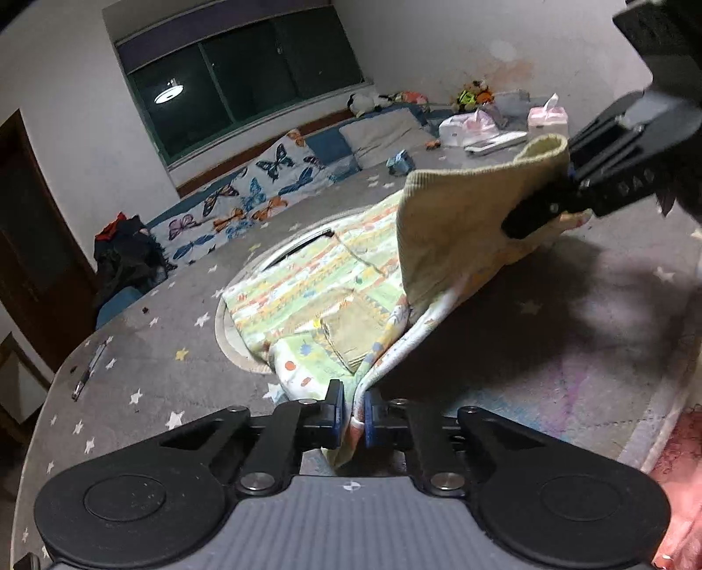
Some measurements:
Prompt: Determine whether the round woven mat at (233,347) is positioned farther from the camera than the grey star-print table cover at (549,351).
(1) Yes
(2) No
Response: 1

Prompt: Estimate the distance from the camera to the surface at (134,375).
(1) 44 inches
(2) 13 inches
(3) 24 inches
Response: 2

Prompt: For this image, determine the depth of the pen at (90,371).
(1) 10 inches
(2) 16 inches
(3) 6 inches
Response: 2

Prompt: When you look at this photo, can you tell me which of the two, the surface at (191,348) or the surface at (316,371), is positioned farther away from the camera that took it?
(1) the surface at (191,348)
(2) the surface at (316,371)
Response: 1

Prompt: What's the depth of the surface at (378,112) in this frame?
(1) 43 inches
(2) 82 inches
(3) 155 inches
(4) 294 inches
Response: 2

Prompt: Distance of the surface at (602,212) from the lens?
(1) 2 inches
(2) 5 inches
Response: 2

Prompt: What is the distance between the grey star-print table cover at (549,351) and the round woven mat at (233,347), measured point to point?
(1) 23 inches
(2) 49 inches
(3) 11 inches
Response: 3

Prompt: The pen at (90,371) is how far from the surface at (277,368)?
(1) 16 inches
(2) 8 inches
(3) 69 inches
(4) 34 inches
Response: 1

